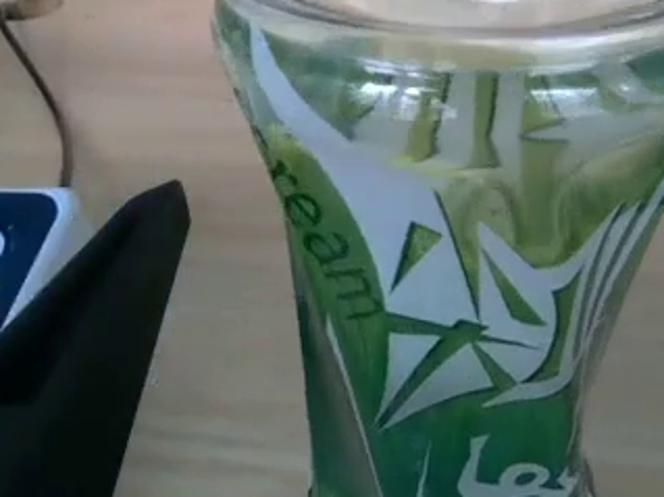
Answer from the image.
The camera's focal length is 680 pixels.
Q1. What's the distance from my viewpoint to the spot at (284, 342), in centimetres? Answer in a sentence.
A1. The spot at (284, 342) sits 25.9 centimetres from the camera.

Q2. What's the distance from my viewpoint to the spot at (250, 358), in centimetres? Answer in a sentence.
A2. The spot at (250, 358) sits 25.5 centimetres from the camera.

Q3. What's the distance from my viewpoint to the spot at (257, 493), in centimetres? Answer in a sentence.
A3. The spot at (257, 493) sits 21.5 centimetres from the camera.

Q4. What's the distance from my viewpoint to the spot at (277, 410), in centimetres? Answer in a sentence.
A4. The spot at (277, 410) sits 23.7 centimetres from the camera.

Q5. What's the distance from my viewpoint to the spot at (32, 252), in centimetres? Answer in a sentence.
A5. The spot at (32, 252) sits 19.9 centimetres from the camera.

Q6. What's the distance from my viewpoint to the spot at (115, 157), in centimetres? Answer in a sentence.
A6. The spot at (115, 157) sits 36.5 centimetres from the camera.

